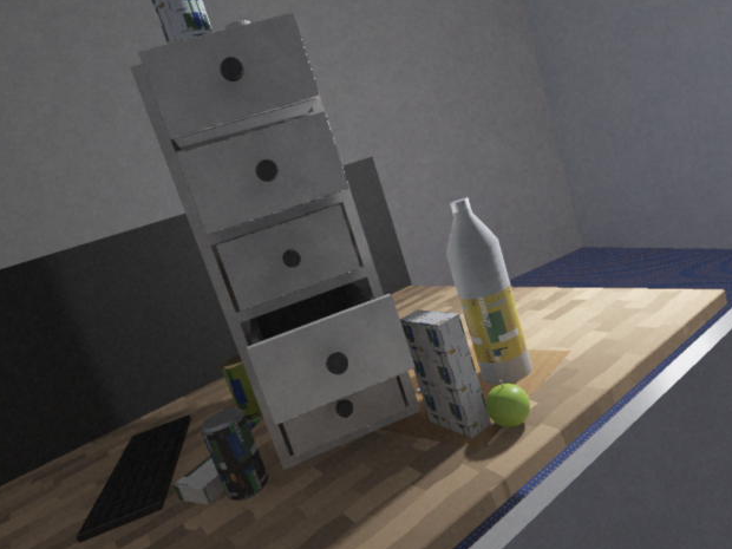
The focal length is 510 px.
- closest between the can at pixel (234, 453) and the keyboard at pixel (138, 479): the can
- nearest pick (the box at pixel (445, 371), point (503, 353)): the box at pixel (445, 371)
- nearer of the bottle at pixel (487, 299) and point (704, 540): point (704, 540)
